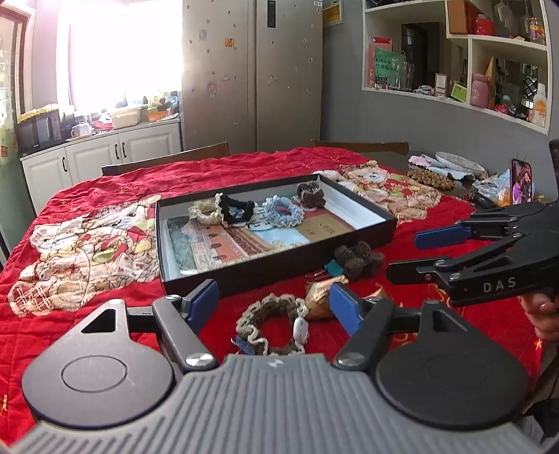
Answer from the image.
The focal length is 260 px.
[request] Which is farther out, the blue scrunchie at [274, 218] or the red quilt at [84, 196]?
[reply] The red quilt.
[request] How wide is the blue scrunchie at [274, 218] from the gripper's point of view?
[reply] Around 6.3 cm.
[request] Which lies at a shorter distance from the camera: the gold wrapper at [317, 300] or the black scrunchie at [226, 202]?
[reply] The gold wrapper.
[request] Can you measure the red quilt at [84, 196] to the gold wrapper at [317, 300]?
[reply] Around 60.3 cm.
